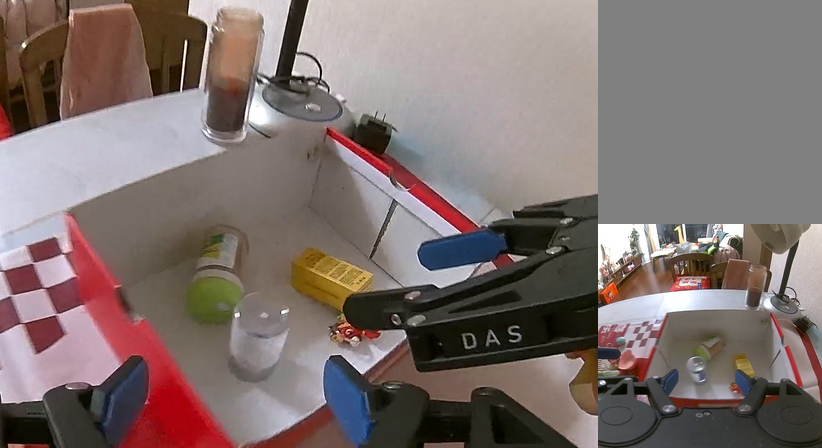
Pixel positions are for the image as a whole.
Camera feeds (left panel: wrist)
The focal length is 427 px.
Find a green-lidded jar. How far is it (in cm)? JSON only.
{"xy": [216, 274], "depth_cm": 34.0}
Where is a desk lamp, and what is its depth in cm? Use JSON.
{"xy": [300, 106], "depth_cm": 60.1}
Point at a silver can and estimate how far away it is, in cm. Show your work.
Pixel: (260, 335)
Opposite edges: (230, 334), (286, 341)
Span in pixels = sqrt((286 - 230)**2 + (341 - 334)**2) = 56 px
Actual span ~ 3.9 cm
Distance = focal length * actual span / span in pixels = 427 * 3.9 / 56 = 29.7 cm
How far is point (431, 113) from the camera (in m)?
0.650
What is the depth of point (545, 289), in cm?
10.6
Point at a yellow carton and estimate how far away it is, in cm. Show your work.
Pixel: (329, 276)
Opposite edges: (320, 303), (339, 260)
Span in pixels = sqrt((339 - 320)**2 + (303 - 260)**2) = 47 px
Actual span ~ 4.2 cm
Distance = focal length * actual span / span in pixels = 427 * 4.2 / 47 = 38.2 cm
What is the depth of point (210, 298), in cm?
33.6
